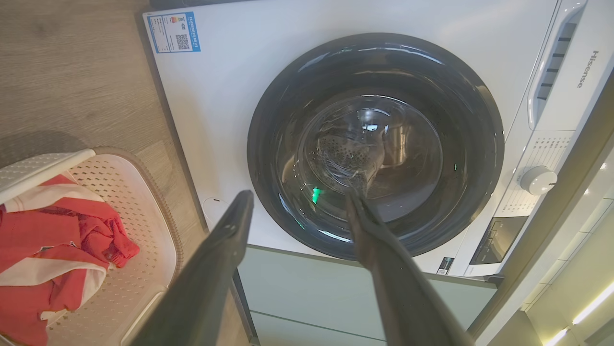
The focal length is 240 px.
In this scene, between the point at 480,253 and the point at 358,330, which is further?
the point at 358,330

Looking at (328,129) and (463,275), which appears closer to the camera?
(328,129)

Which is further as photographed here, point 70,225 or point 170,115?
point 170,115

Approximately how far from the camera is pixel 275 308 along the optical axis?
0.918m

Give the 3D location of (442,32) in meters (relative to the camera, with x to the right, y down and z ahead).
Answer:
(0.203, -0.199, 0.342)

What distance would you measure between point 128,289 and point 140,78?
41.7 centimetres

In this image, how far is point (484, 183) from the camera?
416mm

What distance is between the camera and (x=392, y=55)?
0.351 m

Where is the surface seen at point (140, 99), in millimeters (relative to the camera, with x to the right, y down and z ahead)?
(-354, -145, 498)

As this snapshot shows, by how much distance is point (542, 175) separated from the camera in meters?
0.413

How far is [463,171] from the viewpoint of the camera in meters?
0.427

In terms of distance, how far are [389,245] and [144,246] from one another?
1.686 feet

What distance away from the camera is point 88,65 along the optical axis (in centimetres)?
39.3

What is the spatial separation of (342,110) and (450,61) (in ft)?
0.618

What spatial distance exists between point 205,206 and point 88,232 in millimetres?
332

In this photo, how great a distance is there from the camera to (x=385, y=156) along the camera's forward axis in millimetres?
489

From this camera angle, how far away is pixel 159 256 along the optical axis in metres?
0.440

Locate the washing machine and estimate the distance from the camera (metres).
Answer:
(226, 96), 0.486 metres
